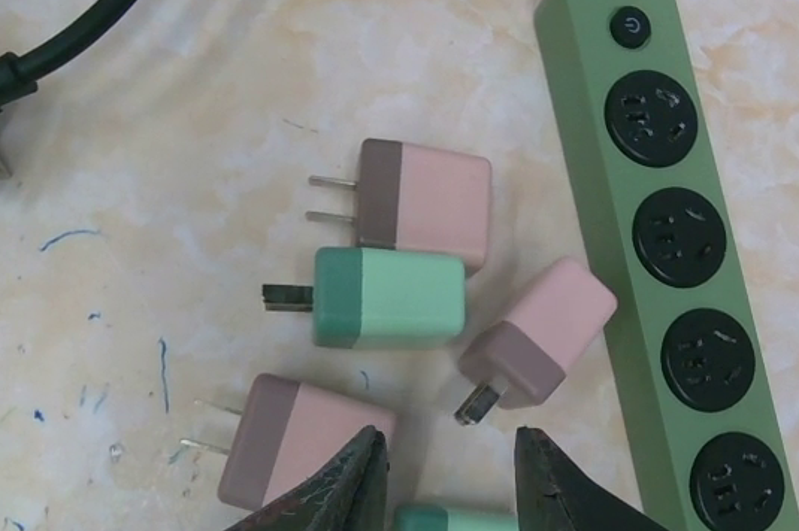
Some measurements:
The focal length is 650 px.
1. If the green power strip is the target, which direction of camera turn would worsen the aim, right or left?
left
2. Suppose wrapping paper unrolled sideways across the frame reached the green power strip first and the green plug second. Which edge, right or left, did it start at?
right
